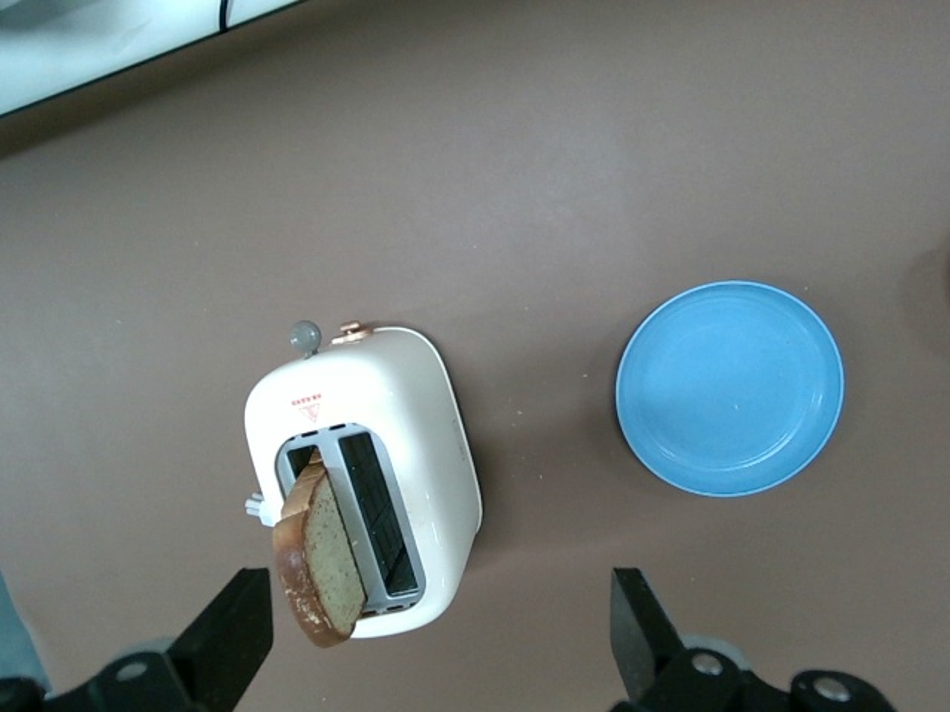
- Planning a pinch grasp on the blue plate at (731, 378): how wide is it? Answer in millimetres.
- 199mm
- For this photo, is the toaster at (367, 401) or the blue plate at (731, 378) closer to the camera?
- the toaster
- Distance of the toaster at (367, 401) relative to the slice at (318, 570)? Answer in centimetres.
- 11.7cm
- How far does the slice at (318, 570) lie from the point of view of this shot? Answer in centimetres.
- 37.2cm
